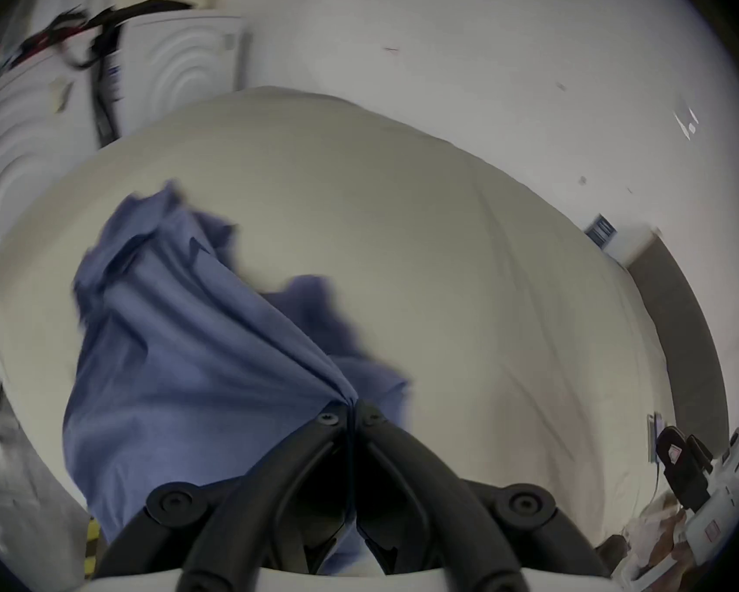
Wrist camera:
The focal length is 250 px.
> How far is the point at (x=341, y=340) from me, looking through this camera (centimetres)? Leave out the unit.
23.3
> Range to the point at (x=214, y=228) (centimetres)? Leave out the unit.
25.0
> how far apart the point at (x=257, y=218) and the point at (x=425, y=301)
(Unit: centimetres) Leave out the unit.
23.5
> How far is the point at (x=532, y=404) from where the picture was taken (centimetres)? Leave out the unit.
26.7
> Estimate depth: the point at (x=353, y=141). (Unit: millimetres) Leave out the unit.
513
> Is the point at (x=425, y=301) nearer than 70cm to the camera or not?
yes
